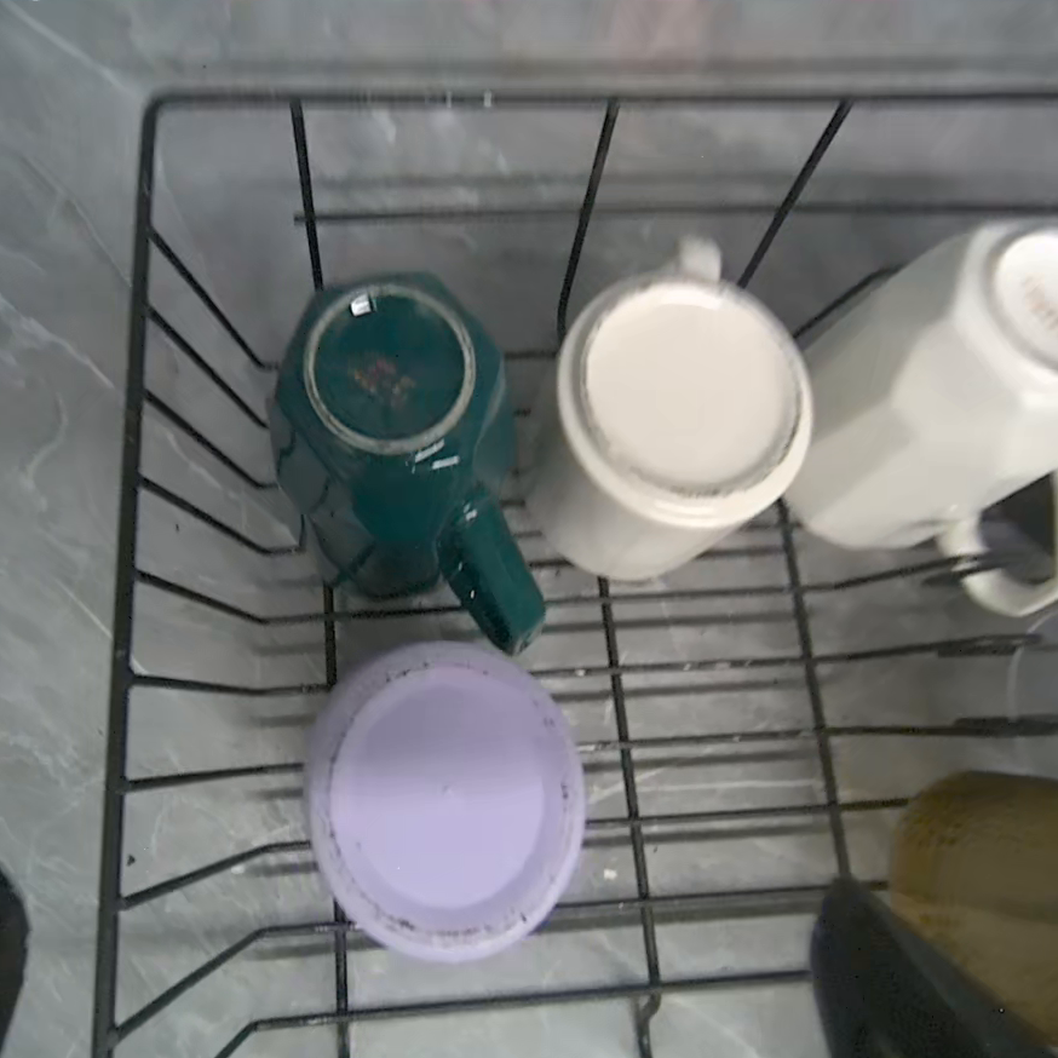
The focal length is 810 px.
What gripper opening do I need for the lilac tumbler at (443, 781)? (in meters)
0.059 m

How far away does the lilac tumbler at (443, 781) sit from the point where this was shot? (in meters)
0.174 m

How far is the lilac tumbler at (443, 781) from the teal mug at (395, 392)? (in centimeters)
9.3 cm

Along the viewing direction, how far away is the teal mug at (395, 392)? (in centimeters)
21.7 cm

